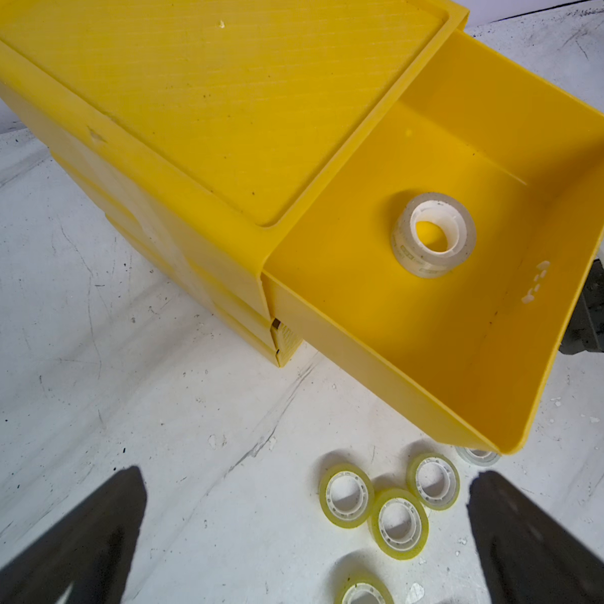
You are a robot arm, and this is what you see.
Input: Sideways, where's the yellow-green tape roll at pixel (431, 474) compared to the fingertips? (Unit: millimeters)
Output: Should be 110 millimeters to the right.
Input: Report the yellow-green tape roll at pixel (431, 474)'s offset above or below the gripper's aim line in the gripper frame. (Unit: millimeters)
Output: Move 186 millimeters down.
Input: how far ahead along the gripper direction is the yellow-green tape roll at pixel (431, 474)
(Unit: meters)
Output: About 0.145 meters, forward only.
